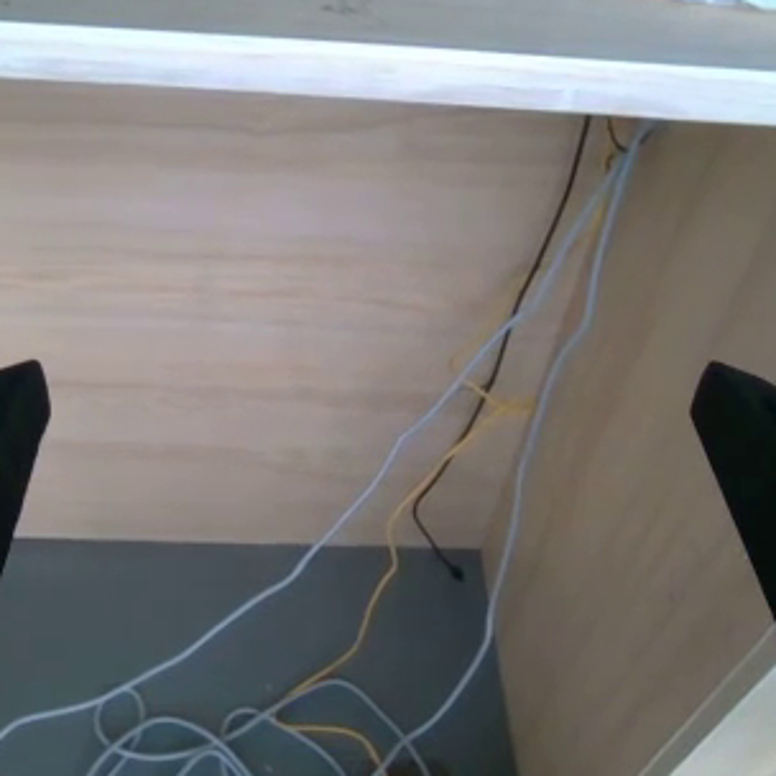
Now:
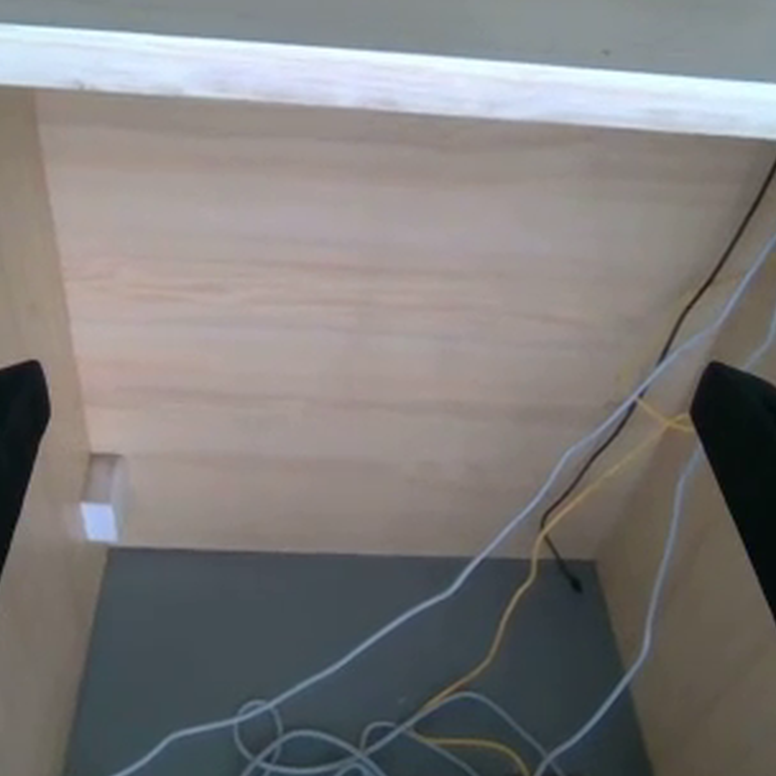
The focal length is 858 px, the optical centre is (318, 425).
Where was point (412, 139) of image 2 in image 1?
[215, 122]
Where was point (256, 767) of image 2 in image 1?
[113, 753]
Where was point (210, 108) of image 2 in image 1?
[9, 93]
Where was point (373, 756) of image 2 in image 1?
[231, 743]
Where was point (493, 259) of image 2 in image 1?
[319, 242]
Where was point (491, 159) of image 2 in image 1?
[297, 142]
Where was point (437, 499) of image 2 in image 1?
[310, 487]
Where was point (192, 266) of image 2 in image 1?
[22, 252]
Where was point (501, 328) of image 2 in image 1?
[340, 312]
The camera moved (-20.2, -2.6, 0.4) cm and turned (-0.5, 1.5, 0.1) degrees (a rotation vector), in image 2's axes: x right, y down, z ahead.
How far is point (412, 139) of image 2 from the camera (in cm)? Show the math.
In image 1: (215, 122)
Lens distortion: small
With the camera's turn undone = (215, 122) rotated by (0.5, -1.5, -0.1) degrees = (191, 113)
Disparity in x = 191 - 412 = -221 px
Pixels from centre = 191 - 318 = -127 px
Depth = (focal length × move right - pixels from centre × move ahead) / disparity = (858 × (-20.2) - (-127) × 0.4) / (-221) = (-17331.6 - (-50.8)) / (-221) = -17280.8 / (-221) = 78.2 cm
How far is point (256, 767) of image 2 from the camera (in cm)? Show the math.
In image 1: (113, 753)
Lens distortion: small
With the camera's turn undone = (113, 753) rotated by (0.5, -1.5, -0.1) degrees = (90, 747)
Disparity in x = 90 - 256 = -166 px
Pixels from centre = 90 - 318 = -228 px
Depth = (focal length × move right - pixels from centre × move ahead) / disparity = (858 × (-20.2) - (-228) × 0.4) / (-166) = (-17331.6 - (-91.2)) / (-166) = -17240.4 / (-166) = 103.9 cm
